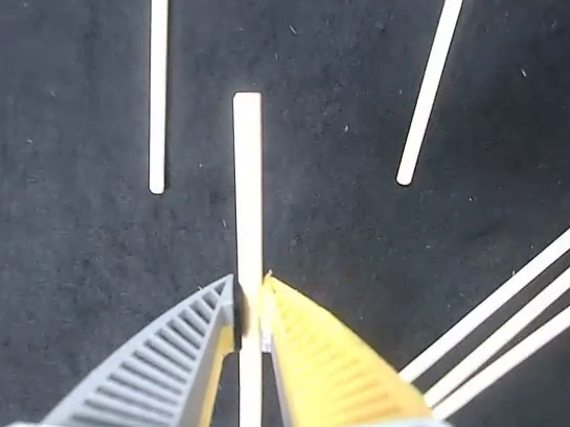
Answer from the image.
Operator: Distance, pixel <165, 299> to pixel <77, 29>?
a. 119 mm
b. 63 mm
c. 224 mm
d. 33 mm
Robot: a.
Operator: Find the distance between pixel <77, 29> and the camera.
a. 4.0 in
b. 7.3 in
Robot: b.
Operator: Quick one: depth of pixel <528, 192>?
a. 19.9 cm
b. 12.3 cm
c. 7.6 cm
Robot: a.
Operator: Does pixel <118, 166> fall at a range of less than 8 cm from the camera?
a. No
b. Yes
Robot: a.
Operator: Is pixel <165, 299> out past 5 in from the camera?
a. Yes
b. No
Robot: a.
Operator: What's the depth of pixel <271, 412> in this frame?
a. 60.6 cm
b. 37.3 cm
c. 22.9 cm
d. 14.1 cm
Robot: c.
